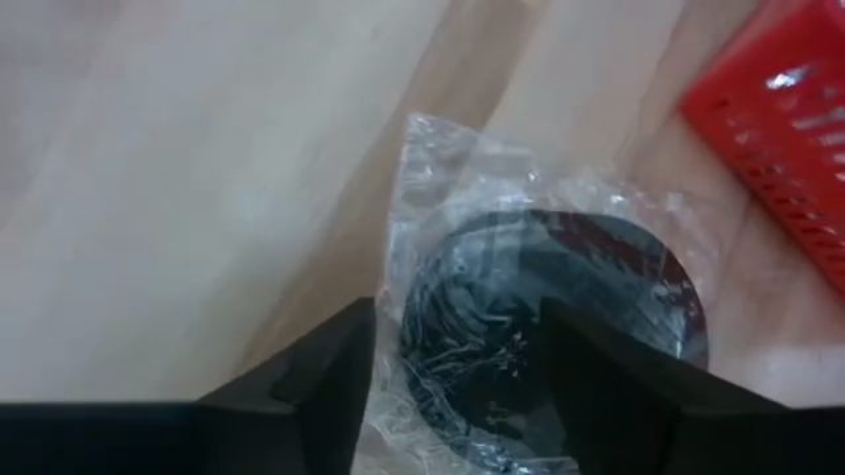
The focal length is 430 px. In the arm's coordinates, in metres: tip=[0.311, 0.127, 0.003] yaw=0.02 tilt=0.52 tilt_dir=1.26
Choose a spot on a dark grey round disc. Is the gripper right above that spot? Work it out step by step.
Dark grey round disc: at (515, 277)
Where the gripper would land: (452, 314)
Error right in the image: about 0.018 m
Error up in the image: about 0.010 m
Image right, in the arm's axes = (cos(yaw), sin(yaw)) = (cos(0.02), sin(0.02)) = (1.000, 0.020)
Image up, in the arm's axes = (-sin(yaw), cos(yaw)) = (-0.020, 1.000)
Move = error right * image right + error up * image up = 0.018 * (1.000, 0.020) + 0.010 * (-0.020, 1.000) = (0.018, 0.010) m
Target = tip + move = (0.311, 0.127) + (0.018, 0.010) = (0.329, 0.137) m
Distance to move = sqrt(0.018^2 + 0.010^2) = 0.021 m
Lined up (within 0.02 m)? 0.021 >= 0.02, so no
